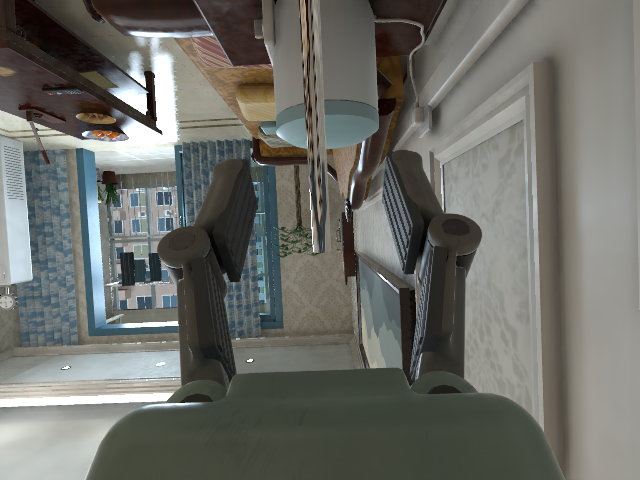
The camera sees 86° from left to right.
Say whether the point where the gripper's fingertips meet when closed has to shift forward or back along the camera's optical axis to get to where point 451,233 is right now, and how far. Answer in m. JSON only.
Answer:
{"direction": "back", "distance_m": 0.038}

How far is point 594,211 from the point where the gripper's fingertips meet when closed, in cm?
34.6

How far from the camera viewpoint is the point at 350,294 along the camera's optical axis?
4.465 meters

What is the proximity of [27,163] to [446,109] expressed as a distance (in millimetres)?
5475

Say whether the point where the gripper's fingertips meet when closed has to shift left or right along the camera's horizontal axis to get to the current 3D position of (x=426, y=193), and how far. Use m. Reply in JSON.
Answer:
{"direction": "right", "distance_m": 0.036}

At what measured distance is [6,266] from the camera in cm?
377.1

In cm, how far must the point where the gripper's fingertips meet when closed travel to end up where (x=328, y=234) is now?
2.0

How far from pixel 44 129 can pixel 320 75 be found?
4736 millimetres

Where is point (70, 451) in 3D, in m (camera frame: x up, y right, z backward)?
(-1.706, -2.013, -2.779)

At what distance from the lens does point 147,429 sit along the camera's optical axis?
0.173 ft

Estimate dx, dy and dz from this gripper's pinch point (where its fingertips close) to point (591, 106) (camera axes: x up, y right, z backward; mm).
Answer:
(116, 270, -207)

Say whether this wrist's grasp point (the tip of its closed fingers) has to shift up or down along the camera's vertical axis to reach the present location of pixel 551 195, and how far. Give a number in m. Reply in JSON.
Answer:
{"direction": "up", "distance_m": 0.035}

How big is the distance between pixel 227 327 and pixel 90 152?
5583mm

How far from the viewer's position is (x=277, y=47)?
1.934 feet

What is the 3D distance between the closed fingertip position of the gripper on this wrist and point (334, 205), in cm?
432.4

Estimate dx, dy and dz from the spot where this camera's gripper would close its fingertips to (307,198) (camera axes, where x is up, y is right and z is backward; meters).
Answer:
(0.518, -0.161, -4.305)

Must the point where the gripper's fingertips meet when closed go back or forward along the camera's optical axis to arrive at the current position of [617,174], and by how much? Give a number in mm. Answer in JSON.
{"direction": "forward", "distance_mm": 180}

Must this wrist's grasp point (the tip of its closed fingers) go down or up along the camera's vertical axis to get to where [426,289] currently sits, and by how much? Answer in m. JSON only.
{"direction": "down", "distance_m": 0.029}

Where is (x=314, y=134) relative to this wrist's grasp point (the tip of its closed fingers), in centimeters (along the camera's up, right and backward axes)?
(2.6, -0.2, -0.4)

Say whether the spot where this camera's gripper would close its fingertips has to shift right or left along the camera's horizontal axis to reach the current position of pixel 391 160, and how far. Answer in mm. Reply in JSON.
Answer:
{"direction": "right", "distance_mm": 28}
